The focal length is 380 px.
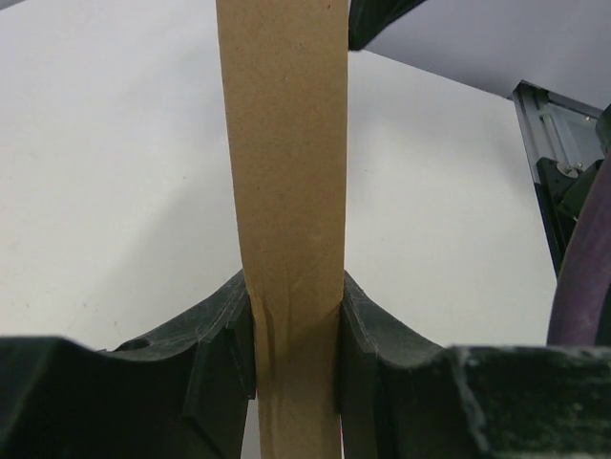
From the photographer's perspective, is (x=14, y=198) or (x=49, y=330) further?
(x=14, y=198)

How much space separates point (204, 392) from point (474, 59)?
69.7 centimetres

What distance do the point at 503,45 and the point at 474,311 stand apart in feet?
1.591

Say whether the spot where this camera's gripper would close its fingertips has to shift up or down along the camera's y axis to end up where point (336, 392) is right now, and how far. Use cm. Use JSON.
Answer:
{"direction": "down", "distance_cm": 3.4}

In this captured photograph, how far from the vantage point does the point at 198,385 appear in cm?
7.0

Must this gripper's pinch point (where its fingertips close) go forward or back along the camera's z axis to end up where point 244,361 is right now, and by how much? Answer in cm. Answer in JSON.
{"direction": "back", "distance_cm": 3.7}

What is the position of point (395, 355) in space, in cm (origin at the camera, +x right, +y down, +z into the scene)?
(1.5, 2.1, 6.5)

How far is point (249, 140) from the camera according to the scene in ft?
0.304

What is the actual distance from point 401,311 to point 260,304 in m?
0.226

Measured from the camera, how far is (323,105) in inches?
3.54

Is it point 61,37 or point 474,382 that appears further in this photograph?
point 61,37

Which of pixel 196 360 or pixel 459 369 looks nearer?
pixel 459 369

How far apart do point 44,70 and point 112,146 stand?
14.4 cm

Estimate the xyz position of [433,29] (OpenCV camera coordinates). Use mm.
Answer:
(201, -330, 599)

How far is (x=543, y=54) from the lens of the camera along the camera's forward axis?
0.587 m

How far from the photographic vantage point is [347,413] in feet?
0.342

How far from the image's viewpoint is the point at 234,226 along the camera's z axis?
32.6cm

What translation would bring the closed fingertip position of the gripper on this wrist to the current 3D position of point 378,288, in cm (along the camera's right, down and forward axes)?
(6.3, 3.1, 17.0)

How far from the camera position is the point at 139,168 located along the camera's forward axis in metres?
0.343

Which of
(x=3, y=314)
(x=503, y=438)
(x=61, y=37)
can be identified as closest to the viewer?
(x=503, y=438)

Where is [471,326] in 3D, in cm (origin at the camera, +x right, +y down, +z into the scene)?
(13.7, 7.9, 31.6)

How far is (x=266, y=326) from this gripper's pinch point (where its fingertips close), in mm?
42

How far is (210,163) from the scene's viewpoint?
0.367 metres

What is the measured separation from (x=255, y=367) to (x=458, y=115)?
1.720 ft

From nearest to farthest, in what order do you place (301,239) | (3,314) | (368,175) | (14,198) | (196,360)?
(196,360)
(301,239)
(3,314)
(14,198)
(368,175)

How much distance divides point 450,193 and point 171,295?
31.3 cm

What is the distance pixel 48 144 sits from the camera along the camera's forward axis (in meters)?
0.336
